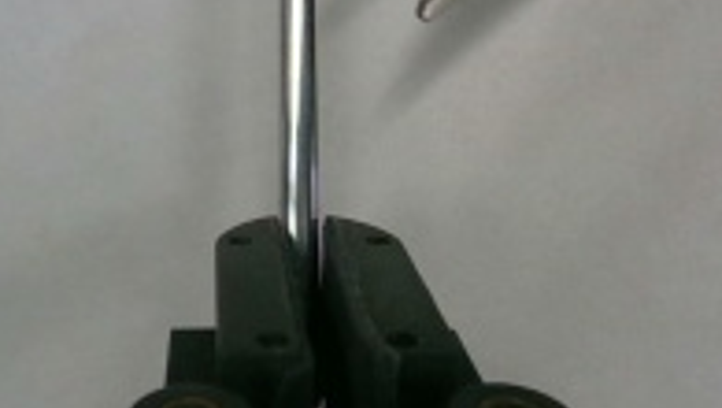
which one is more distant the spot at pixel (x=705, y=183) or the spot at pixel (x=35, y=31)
The spot at pixel (x=705, y=183)
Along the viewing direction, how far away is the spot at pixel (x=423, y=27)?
About 13.3 centimeters
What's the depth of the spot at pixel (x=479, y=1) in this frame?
About 13.6 centimeters
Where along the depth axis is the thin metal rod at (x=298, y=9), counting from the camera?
About 12.8 centimeters
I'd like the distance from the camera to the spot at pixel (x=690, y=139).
About 14.1 centimeters
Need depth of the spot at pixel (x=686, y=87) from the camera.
About 14.2 centimeters
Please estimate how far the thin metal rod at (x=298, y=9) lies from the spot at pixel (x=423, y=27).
About 2.1 centimeters
